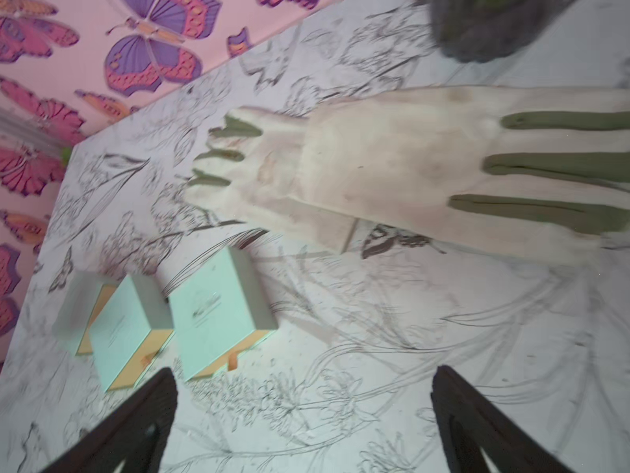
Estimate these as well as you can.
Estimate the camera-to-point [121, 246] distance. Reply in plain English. Depth: 419 mm.
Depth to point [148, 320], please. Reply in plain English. The depth is 295 mm.
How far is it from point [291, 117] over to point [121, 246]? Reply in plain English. It comes to 338 mm.
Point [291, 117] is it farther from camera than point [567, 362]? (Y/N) Y
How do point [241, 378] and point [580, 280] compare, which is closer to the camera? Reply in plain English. Pretty sure it's point [580, 280].
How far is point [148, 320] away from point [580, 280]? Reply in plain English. Around 383 mm.
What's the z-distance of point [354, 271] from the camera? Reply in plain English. 244 mm.
